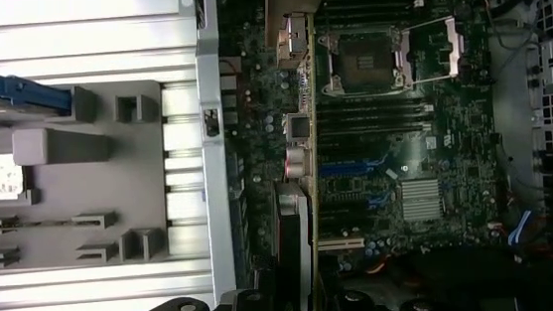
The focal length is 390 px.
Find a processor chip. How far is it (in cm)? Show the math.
Pixel: (3, 179)
Edges: (1, 154), (4, 200)
Size in pixels = √((4 − 1)² + (200 − 154)²) = 46 px
Real size ≈ 5.0 cm
Distance from the camera = focal length × real size ÷ size in pixels = 390 × 5.0 ÷ 46 = 42.4 cm
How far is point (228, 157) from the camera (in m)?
0.322
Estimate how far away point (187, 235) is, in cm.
45.0
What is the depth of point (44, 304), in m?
0.449
